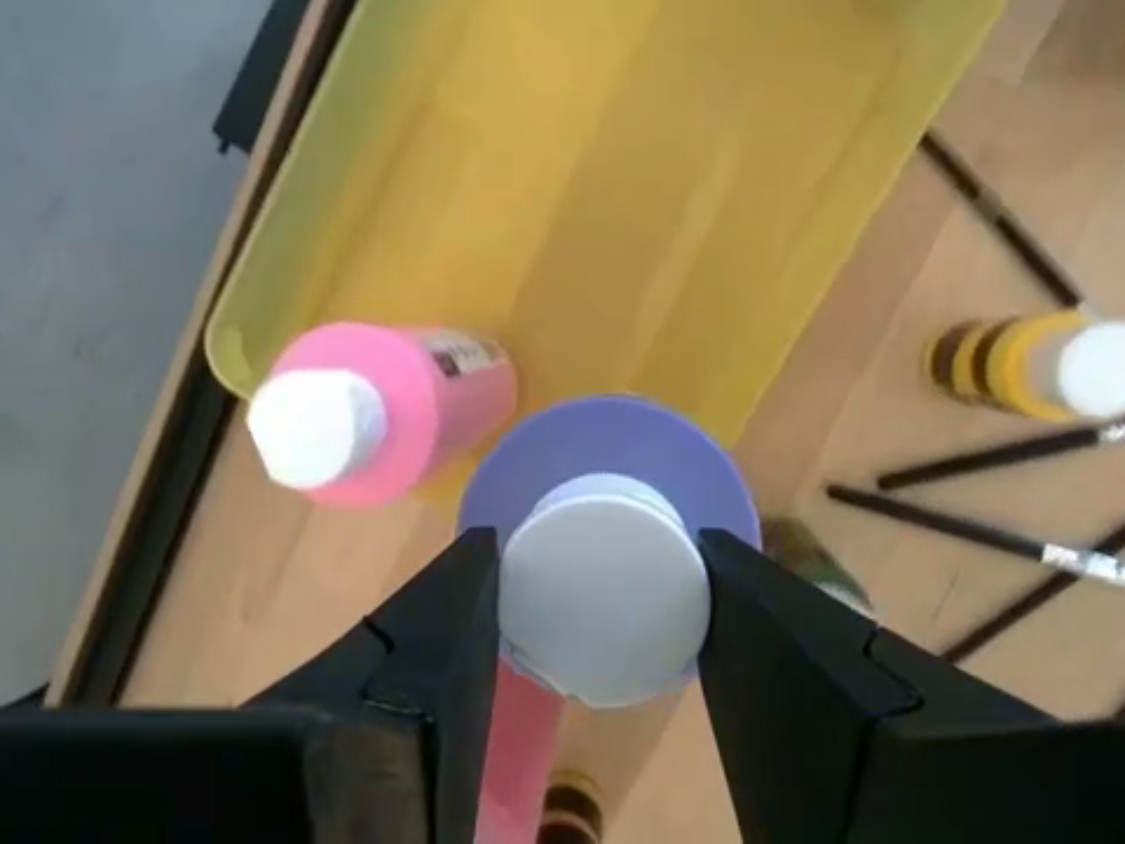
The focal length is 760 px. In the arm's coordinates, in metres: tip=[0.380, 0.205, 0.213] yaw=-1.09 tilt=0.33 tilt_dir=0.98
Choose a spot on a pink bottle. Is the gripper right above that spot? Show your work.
Pink bottle: at (371, 423)
Spot straight below the gripper: (590, 561)
Error right in the image: about -0.057 m
Error up in the image: about 0.016 m
Image right, in the arm's axes = (cos(yaw), sin(yaw)) = (cos(-1.09), sin(-1.09)) = (0.462, -0.887)
Image up, in the arm's axes = (-sin(yaw), cos(yaw)) = (0.887, 0.462)
Move = error right * image right + error up * image up = -0.057 * (0.462, -0.887) + 0.016 * (0.887, 0.462) = (-0.012, 0.058) m
Target = tip + move = (0.380, 0.205) + (-0.012, 0.058) = (0.368, 0.263) m
Distance to move = sqrt((-0.012)^2 + 0.058^2) = 0.059 m
Lined up (within 0.02 m)? 0.059 >= 0.02, so no
